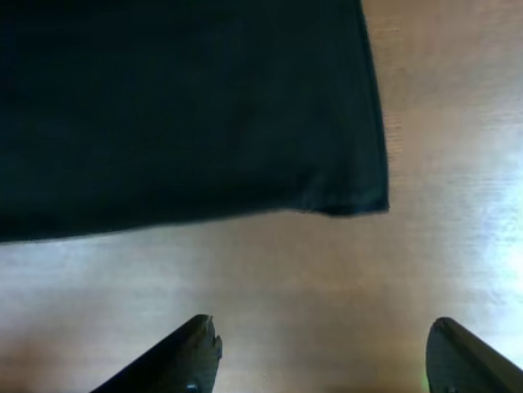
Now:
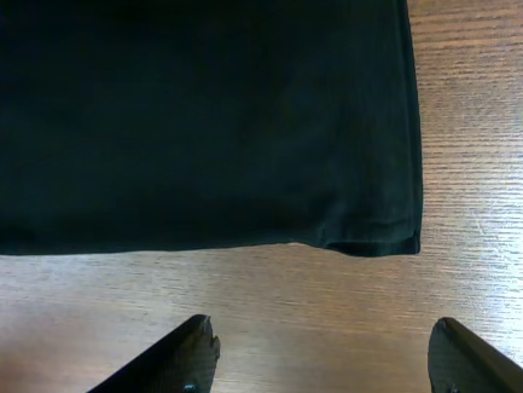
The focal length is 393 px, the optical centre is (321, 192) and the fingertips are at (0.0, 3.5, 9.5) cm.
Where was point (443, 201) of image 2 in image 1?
[404, 166]
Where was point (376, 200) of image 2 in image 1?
[350, 169]
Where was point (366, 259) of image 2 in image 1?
[344, 220]
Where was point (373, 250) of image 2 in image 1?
[350, 211]
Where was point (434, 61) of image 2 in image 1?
[387, 56]
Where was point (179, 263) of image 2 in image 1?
[182, 240]
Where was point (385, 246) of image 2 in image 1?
[360, 207]
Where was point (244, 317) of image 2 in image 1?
[244, 284]
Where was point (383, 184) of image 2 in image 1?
[355, 155]
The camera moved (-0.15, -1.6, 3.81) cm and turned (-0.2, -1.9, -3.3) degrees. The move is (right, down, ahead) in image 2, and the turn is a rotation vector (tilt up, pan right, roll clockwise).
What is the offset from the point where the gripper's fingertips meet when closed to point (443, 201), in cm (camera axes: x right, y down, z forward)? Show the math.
Same point in image 1: (404, 166)
Lens distortion: small
With the camera's turn undone = (404, 166) rotated by (0.2, 1.9, 3.3) degrees = (419, 170)
Parallax in y = 170 − 201 = -31 px
Pixels from centre = 170 − 192 = -22 px
Depth = (focal length × move down − pixels from centre × move ahead) ÷ parallax = (393 × (-1.6) − (-22) × 3.81) ÷ (-31) = (-628.8 − (-83.82)) ÷ (-31) = -544.98 ÷ (-31) = 17.6 cm
Right of the camera = (x − centre x) × depth ÷ focal length = (443 − 321) × 17.6 ÷ 393 = 5.5 cm
Down from the camera = (y − centre y) × depth ÷ focal length = (201 − 192) × 17.6 ÷ 393 = 0.4 cm
Offset = (right, down, depth) − fingertips = (5.5, 0.4, 17.6) − (0.0, 3.5, 9.5) = (5.5, -3.1, 8.1) cm
Would closing now pinch that exact spot? no
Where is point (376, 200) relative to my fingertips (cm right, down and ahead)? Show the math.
Same point in image 1: (350, 169)
Lens distortion: small
With the camera's turn undone = (350, 169) rotated by (0.2, 1.9, 3.3) degrees = (364, 170)
Parallax in y = 170 − 200 = -30 px
Pixels from centre = 170 − 192 = -22 px
Depth = (focal length × move down − pixels from centre × move ahead) ÷ parallax = (393 × (-1.6) − (-22) × 3.81) ÷ (-30) = (-628.8 − (-83.82)) ÷ (-30) = -544.98 ÷ (-30) = 18.2 cm
Right of the camera = (x − centre x) × depth ÷ focal length = (376 − 321) × 18.2 ÷ 393 = 2.5 cm
Down from the camera = (y − centre y) × depth ÷ focal length = (200 − 192) × 18.2 ÷ 393 = 0.4 cm
Offset = (right, down, depth) − fingertips = (2.5, 0.4, 18.2) − (0.0, 3.5, 9.5) = (2.5, -3.1, 8.7) cm
Would closing now pinch that exact spot? no
